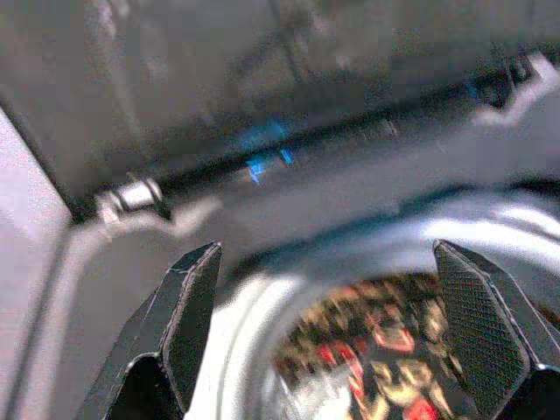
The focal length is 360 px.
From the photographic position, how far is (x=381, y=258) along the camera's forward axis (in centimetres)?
43.2

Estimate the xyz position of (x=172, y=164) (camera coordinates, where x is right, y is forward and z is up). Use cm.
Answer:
(-8.0, 25.9, 3.3)

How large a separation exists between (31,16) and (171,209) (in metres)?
0.14

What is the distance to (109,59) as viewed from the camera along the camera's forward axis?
0.721 feet

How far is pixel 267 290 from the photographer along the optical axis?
0.38m

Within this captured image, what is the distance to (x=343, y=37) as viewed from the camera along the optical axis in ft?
0.85

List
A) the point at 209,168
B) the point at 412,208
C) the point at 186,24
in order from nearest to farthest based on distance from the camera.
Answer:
the point at 186,24 → the point at 209,168 → the point at 412,208

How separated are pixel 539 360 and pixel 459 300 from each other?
1.18 inches

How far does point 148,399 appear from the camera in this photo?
0.07 m

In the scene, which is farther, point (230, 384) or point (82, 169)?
point (230, 384)

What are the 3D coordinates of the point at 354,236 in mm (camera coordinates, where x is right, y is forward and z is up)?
(84, 409, -32)

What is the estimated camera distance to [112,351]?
6.7cm

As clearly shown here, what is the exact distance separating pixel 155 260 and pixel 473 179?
0.987 ft

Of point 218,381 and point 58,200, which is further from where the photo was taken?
point 218,381

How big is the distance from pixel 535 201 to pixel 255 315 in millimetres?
304

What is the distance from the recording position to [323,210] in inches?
12.20

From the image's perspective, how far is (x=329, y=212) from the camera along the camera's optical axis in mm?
314

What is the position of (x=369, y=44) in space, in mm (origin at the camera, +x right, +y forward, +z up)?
(67, 268, 125)

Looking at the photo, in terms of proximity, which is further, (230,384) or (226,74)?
(230,384)

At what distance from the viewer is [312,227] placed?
0.32 m

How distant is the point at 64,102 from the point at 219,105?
0.10m

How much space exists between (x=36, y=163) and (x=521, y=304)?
274 millimetres

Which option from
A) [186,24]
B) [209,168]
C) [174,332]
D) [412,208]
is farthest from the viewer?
[412,208]
